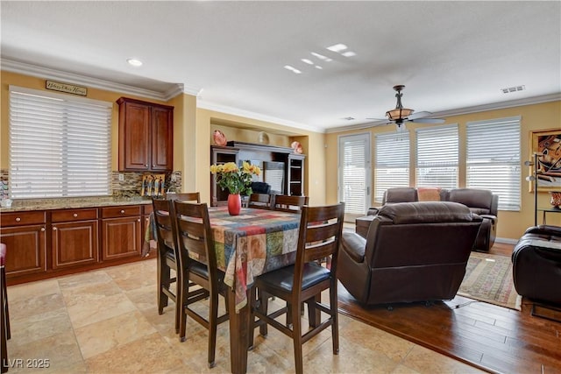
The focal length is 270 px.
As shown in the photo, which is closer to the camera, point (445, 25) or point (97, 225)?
point (445, 25)

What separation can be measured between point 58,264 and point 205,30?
3.19 metres

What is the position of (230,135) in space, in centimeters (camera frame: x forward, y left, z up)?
(617, 111, 116)

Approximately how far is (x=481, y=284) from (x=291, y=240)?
261cm

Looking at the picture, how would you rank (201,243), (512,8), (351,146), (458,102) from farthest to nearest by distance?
1. (351,146)
2. (458,102)
3. (512,8)
4. (201,243)

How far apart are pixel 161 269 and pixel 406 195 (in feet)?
17.2

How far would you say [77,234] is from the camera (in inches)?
134

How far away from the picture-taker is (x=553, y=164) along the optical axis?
4.73 meters

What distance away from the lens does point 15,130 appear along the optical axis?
340cm

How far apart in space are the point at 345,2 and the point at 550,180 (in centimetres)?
505

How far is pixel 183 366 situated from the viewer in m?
1.75

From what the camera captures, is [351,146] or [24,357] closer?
[24,357]

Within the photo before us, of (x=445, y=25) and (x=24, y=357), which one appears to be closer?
(x=24, y=357)

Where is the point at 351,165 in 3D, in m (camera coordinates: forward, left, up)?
(7.54, -1.94, 0.58)

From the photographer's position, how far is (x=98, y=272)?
3492 millimetres

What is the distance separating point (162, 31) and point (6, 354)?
281 cm

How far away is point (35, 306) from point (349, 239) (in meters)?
3.00

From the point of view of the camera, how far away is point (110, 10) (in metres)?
2.33

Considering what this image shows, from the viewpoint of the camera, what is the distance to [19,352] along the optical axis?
1.87 metres

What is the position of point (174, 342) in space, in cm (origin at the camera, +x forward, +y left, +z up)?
(202, 78, -114)

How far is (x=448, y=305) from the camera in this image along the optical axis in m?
2.59

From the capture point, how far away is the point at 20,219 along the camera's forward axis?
3.02 m

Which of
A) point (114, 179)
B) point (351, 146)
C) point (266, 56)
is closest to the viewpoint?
point (266, 56)
